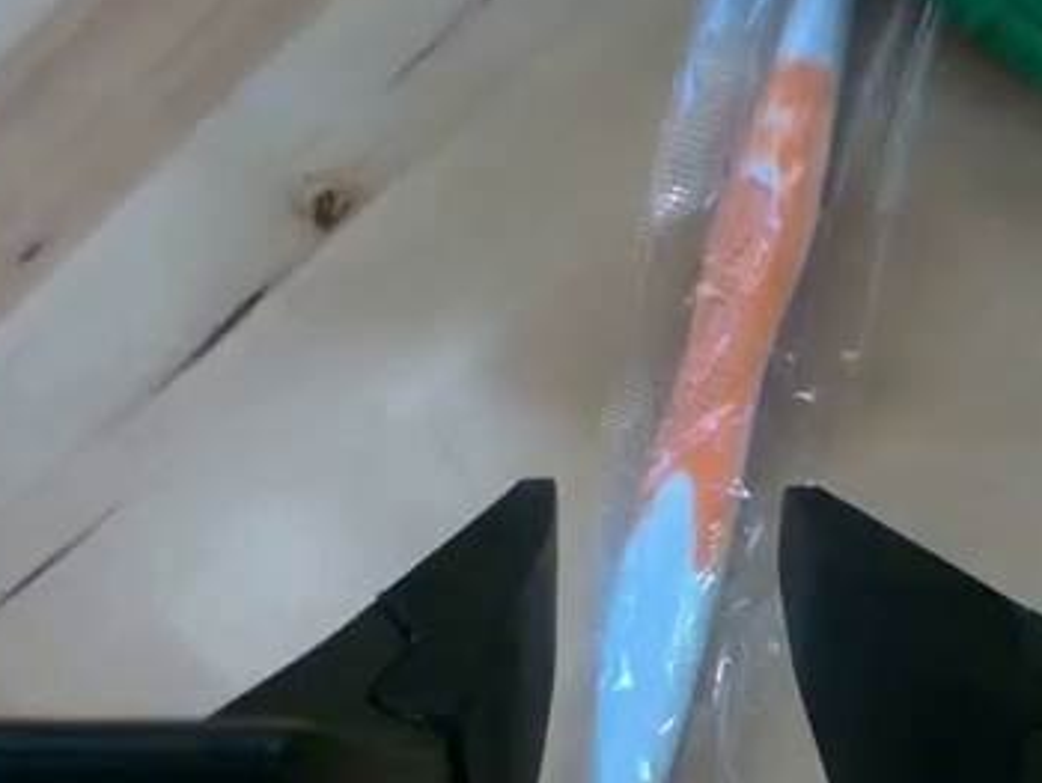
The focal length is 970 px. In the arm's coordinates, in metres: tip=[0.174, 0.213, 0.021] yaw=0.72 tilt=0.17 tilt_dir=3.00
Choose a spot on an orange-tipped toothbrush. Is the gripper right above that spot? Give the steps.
Orange-tipped toothbrush: pixel (659, 605)
Where the gripper would land: (676, 511)
Offset right in the picture ≈ -0.001 m
Offset up in the picture ≈ -0.014 m
Picture right, in the arm's axes = (cos(yaw), sin(yaw)) = (cos(0.72), sin(0.72)) = (0.752, 0.659)
Picture up, in the arm's axes = (-sin(yaw), cos(yaw)) = (-0.659, 0.752)
Move = offset right * picture right + offset up * picture up = -0.001 * (0.752, 0.659) + (-0.014) * (-0.659, 0.752) = (0.008, -0.011) m
Goal = tip + move = (0.174, 0.213) + (0.008, -0.011) = (0.182, 0.202) m
Distance to move = sqrt(0.008^2 + (-0.011)^2) = 0.014 m
Lined up (within 0.02 m)? 0.014 < 0.02, so yes
